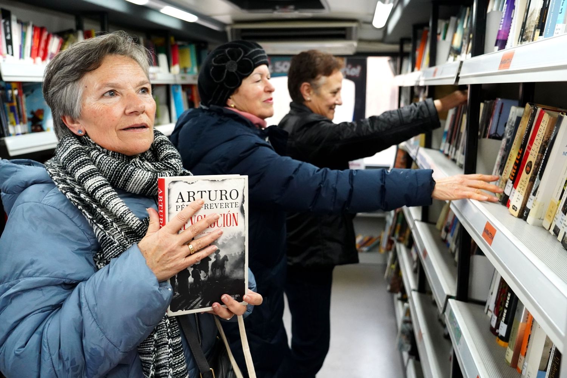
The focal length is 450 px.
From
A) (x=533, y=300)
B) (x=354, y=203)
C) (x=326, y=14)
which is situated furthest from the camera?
(x=326, y=14)

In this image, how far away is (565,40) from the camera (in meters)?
0.79

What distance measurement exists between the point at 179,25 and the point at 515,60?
3600mm

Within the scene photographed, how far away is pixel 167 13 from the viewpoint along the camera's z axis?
3.57 metres

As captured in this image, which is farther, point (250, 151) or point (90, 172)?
point (250, 151)

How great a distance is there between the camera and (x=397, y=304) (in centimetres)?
363

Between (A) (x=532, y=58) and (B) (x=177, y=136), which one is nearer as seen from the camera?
(A) (x=532, y=58)

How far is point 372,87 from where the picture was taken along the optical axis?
5367 mm

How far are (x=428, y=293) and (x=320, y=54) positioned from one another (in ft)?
5.02

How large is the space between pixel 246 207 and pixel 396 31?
3282 mm

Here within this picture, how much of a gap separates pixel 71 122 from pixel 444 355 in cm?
178

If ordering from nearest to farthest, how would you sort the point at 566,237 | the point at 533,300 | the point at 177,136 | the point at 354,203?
the point at 533,300 → the point at 566,237 → the point at 354,203 → the point at 177,136

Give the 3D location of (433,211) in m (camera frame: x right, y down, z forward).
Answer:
(0.90, 0.13, 2.71)

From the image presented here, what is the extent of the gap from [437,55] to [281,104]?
294 cm

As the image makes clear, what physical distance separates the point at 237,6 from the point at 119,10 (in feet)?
3.21

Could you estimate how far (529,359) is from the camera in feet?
3.76

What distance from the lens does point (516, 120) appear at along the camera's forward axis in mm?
1405

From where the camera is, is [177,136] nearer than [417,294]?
Yes

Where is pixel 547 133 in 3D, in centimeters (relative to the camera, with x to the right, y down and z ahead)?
(68, -14, 116)

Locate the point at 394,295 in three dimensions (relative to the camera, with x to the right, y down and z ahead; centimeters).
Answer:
(98, 93, 396)

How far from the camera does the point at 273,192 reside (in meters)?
1.61

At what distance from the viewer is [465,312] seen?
157 centimetres

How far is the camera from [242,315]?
4.37 ft
